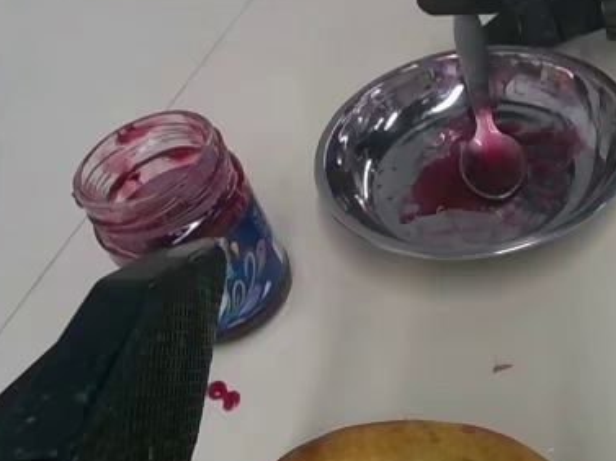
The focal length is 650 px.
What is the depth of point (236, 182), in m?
0.23
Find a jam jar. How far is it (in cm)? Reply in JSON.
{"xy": [152, 164], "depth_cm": 23.4}
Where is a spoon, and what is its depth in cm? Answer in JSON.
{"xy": [492, 165], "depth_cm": 29.2}
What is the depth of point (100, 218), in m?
0.21
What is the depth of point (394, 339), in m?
0.24
